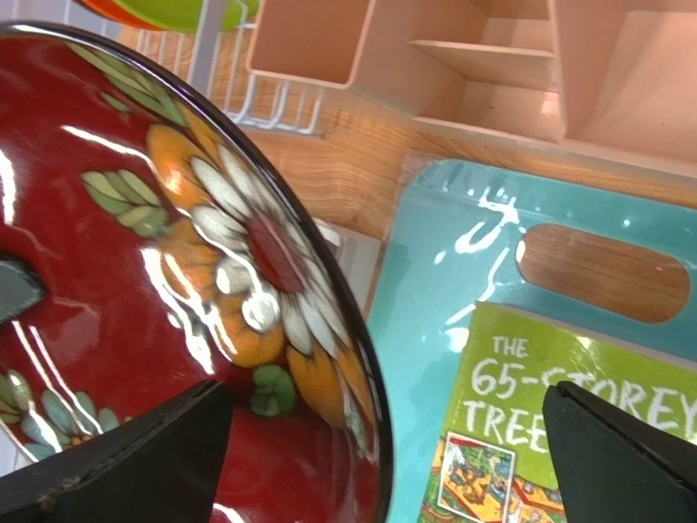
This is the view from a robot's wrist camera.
> Is the dark red plate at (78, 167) leftward or rightward of the gripper?
left
> If we only count the gripper's forward direction, how far is the dark red plate from the fingertips (metres)? Number only.
0.041
